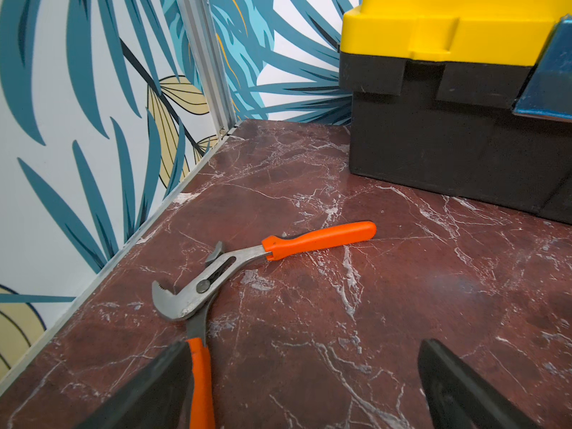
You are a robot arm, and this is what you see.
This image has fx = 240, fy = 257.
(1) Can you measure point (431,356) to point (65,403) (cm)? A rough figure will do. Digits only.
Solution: 23
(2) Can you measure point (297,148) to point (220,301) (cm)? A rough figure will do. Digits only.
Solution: 23
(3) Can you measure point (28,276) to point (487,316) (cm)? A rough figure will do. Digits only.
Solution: 40
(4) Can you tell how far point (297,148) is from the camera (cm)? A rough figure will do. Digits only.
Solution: 36
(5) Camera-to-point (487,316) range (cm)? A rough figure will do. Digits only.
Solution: 17
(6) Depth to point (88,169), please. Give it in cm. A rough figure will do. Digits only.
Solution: 28
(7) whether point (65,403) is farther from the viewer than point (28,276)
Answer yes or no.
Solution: No
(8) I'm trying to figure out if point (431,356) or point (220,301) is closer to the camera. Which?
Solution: point (431,356)
